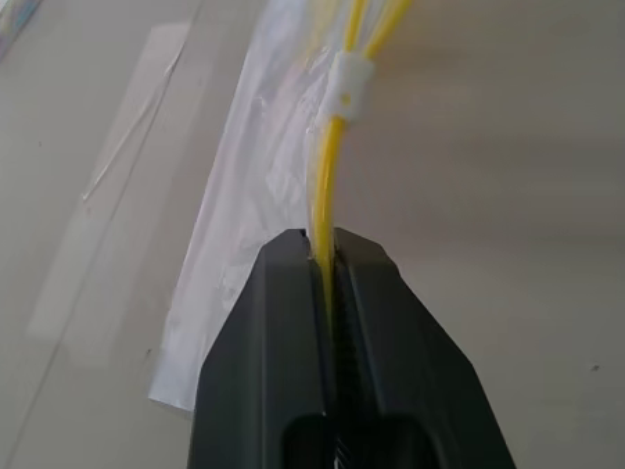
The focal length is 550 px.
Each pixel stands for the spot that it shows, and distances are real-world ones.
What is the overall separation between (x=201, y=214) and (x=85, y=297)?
6.7 cm

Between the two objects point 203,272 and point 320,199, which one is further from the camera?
point 203,272

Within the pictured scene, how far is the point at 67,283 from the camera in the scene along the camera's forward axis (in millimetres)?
245

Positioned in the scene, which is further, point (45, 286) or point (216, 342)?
point (45, 286)

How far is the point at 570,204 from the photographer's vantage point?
15.6 cm

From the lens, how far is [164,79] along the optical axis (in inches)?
10.70

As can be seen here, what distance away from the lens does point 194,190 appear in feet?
0.750

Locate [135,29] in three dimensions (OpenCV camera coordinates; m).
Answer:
(-0.104, -0.120, 0.307)

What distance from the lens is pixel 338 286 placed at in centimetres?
7.8

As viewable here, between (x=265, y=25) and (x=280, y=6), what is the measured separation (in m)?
0.011

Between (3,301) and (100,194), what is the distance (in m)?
0.074

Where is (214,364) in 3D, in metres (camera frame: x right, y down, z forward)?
(-0.012, 0.016, 0.067)

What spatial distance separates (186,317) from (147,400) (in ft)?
0.107

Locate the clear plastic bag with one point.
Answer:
(270, 132)

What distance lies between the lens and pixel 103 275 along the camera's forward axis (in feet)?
0.774

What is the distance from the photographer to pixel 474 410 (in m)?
0.064

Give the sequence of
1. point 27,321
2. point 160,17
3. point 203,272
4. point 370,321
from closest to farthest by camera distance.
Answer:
1. point 370,321
2. point 203,272
3. point 27,321
4. point 160,17

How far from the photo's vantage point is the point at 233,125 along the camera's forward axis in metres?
0.231
